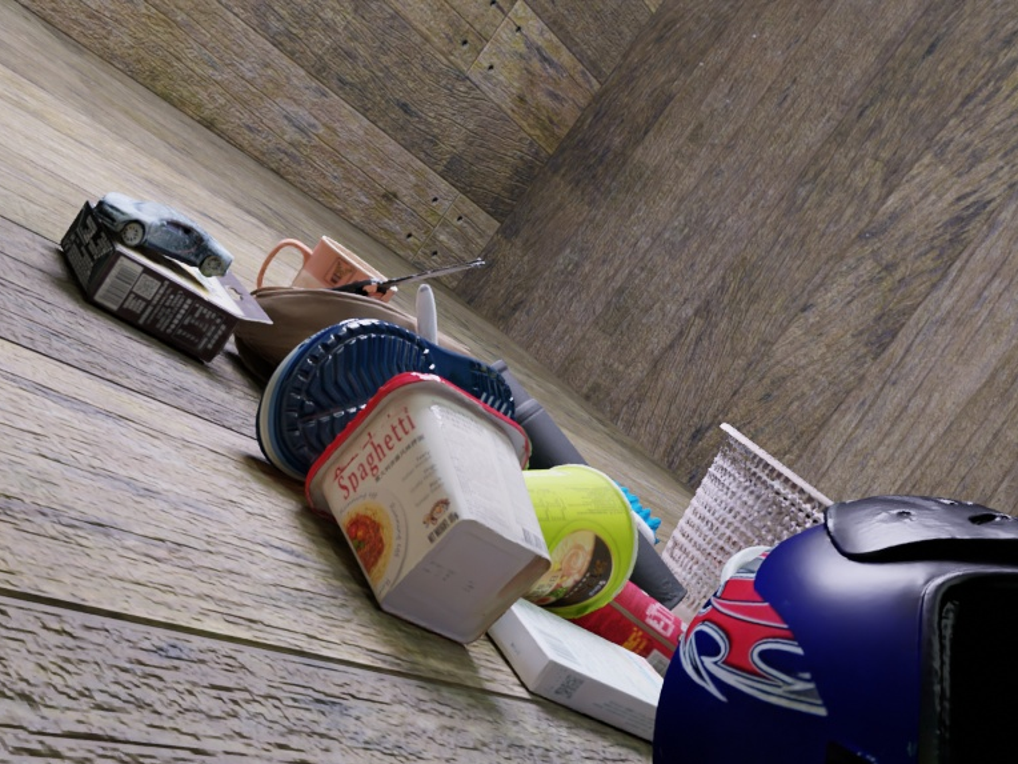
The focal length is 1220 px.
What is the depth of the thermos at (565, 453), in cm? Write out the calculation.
Edges: (492, 364), (674, 573)
Real span parallel to the image plane ≈ 22.8 cm
Span in the image = √((674 - 492)² + (573 - 364)²) = 277 px
Depth = focal length × real span / span in the image = 1220 × 22.8 / 277 = 100.4 cm
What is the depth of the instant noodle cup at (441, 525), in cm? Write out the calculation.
Edges: (354, 417), (528, 590)
Real span parallel to the image plane ≈ 14.4 cm
Span in the image = √((528 - 354)² + (590 - 417)²) = 245 px
Depth = focal length × real span / span in the image = 1220 × 14.4 / 245 = 71.7 cm
